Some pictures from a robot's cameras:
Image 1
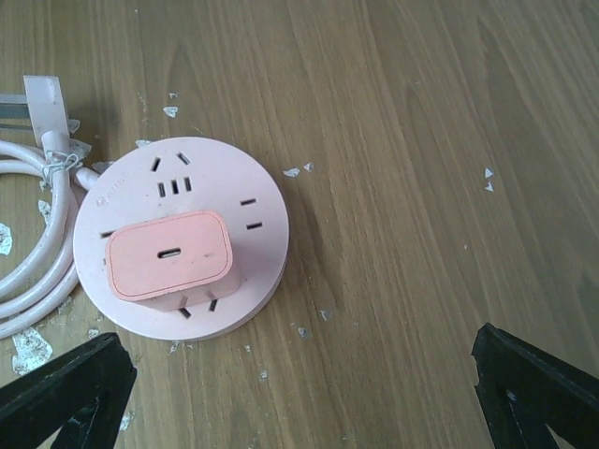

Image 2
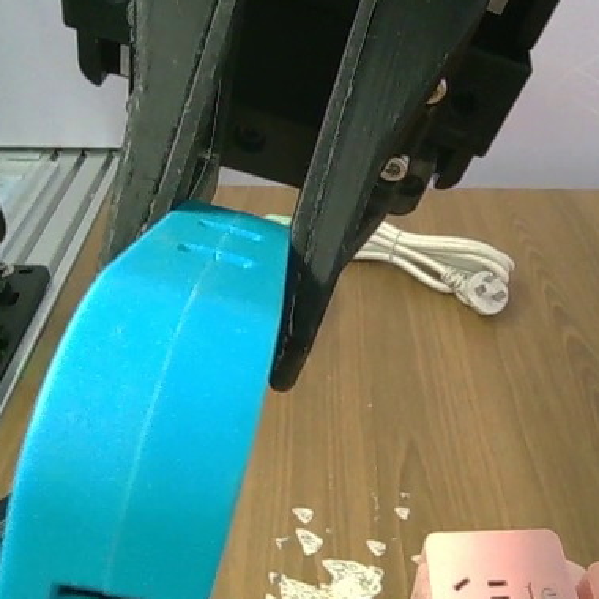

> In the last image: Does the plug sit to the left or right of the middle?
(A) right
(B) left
(A) right
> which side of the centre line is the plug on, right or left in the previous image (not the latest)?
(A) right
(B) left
(B) left
